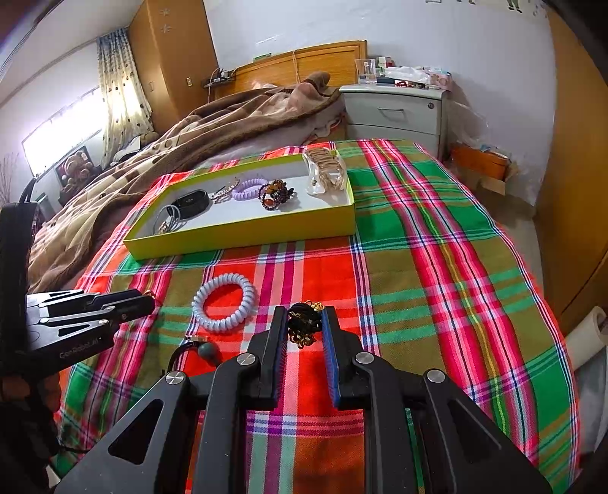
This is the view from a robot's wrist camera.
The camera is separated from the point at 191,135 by 93.4 cm.
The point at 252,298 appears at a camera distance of 17.6 cm.
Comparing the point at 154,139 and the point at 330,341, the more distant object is the point at 154,139.
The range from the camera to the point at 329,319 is 10.2 cm.
